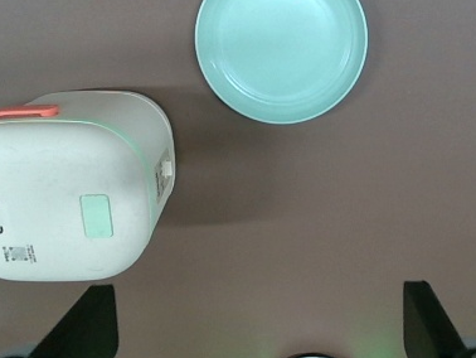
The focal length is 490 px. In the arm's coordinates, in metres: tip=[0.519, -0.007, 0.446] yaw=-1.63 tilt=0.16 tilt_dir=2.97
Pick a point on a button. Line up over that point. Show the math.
Button: pixel (95, 204)
Spot straight below the gripper: (294, 47)
Offset right in the image: about -0.182 m
Offset up in the image: about -0.112 m
Image right, in the arm's axes = (cos(yaw), sin(yaw)) = (cos(-1.63), sin(-1.63)) = (-0.059, -0.998)
Image up, in the arm's axes = (-sin(yaw), cos(yaw)) = (0.998, -0.059)
Move = offset right * image right + offset up * image up = -0.182 * (-0.059, -0.998) + (-0.112) * (0.998, -0.059) = (-0.101, 0.188) m
Target = tip + move = (0.519, -0.007) + (-0.101, 0.188) = (0.418, 0.181) m
Length of the move = sqrt((-0.101)^2 + 0.188^2) = 0.213 m
Lined up before moving (within 0.02 m)? 0.213 >= 0.02, so no
